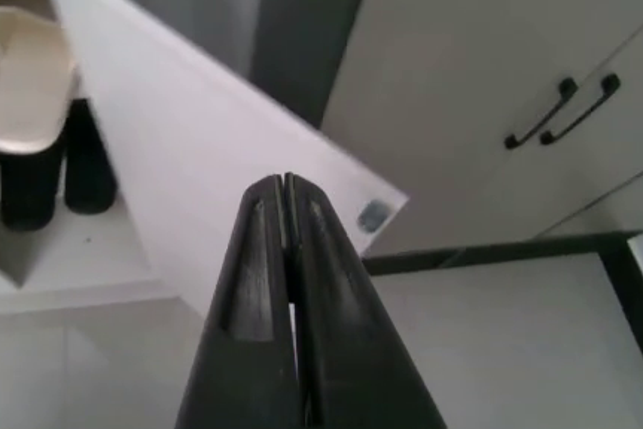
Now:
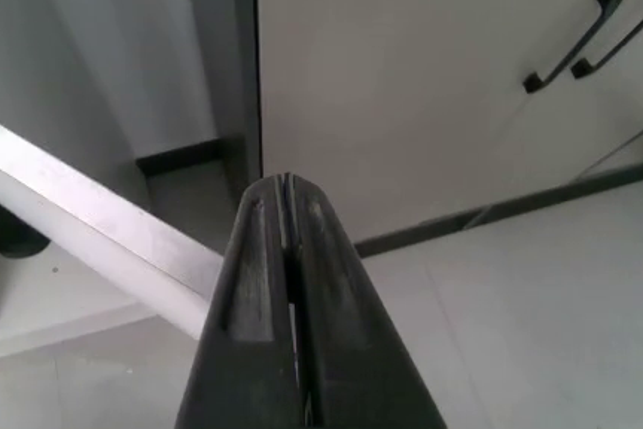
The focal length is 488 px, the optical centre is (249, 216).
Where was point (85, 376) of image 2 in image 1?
[88, 343]
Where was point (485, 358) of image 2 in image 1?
[442, 382]
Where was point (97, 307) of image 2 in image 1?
[119, 278]
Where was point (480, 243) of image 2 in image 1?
[450, 283]
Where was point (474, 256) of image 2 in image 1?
[444, 293]
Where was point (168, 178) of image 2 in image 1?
hidden
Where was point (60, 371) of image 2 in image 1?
[66, 335]
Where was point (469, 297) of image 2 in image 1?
[436, 327]
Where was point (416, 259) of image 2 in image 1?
[394, 288]
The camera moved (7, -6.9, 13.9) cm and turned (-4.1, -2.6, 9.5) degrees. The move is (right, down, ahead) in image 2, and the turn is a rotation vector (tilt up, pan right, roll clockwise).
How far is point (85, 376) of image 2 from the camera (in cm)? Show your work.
Same point in image 1: (88, 343)
Lens distortion: small
Without the rotation = (88, 343) rotated by (4.1, 2.6, -9.5) degrees = (134, 327)
Disparity in x = 134 - 85 = 49 px
Pixels from centre = 134 - 249 = -115 px
Depth = (focal length * move right - pixels from centre * move ahead) / disparity = (488 * 7 - (-115) * 13.9) / 49 = (3416 - (-1598.5)) / 49 = 5014.5 / 49 = 102.3 cm
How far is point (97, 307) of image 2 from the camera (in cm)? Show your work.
Same point in image 1: (119, 278)
Lens distortion: small
Without the rotation = (119, 278) rotated by (4.1, 2.6, -9.5) degrees = (152, 261)
Disparity in x = 152 - 97 = 55 px
Pixels from centre = 152 - 249 = -97 px
Depth = (focal length * move right - pixels from centre * move ahead) / disparity = (488 * 7 - (-97) * 13.9) / 55 = (3416 - (-1348.3)) / 55 = 4764.3 / 55 = 86.6 cm
